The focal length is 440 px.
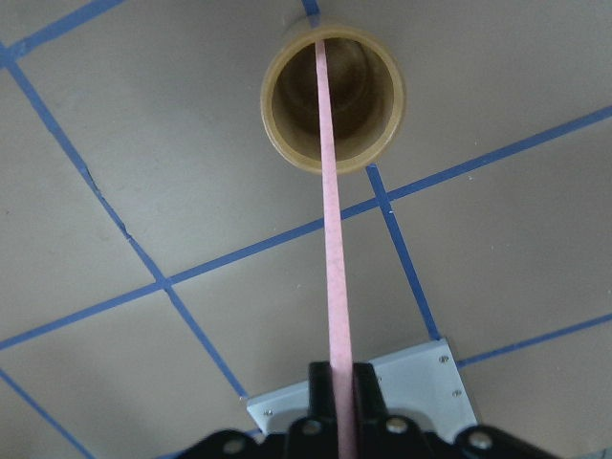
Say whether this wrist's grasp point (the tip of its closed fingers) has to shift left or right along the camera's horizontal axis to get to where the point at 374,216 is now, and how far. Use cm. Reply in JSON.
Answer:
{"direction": "right", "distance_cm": 5.8}

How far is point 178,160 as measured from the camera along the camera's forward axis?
44.0 cm

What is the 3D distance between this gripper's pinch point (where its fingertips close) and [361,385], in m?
0.02

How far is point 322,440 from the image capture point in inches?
4.25

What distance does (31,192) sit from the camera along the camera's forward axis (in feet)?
1.50

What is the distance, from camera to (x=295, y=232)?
477 mm

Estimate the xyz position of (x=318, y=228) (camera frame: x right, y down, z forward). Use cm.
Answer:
(1.2, -0.2, 47.3)

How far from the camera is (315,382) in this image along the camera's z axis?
0.469 feet

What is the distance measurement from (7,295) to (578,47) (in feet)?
2.15

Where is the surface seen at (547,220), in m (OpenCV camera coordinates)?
(0.253, -0.010, 0.470)

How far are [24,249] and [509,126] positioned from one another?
1.724 ft

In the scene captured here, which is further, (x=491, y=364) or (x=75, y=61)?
(x=491, y=364)

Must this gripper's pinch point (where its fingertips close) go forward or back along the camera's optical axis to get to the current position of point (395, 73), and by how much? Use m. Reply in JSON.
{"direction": "forward", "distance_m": 0.120}

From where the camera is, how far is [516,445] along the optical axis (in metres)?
0.10

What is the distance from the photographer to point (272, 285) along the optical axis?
514 mm

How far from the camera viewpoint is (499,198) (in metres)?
0.46

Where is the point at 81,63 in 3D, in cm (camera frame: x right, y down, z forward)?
(-20.1, -14.8, 39.4)

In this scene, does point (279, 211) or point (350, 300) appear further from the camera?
point (350, 300)

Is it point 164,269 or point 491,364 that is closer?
point 164,269

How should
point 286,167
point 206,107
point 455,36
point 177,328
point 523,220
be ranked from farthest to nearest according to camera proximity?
1. point 177,328
2. point 523,220
3. point 286,167
4. point 206,107
5. point 455,36

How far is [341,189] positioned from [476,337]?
261 millimetres

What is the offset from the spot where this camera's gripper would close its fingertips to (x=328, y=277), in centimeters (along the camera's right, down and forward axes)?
(-0.4, -3.9, 1.5)

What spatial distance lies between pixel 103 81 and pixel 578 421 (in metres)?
0.71

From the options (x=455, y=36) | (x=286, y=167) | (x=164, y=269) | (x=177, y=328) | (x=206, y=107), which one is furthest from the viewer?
(x=177, y=328)

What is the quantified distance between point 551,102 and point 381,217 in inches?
7.46

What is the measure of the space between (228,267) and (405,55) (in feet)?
0.94

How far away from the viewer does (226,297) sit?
522 mm
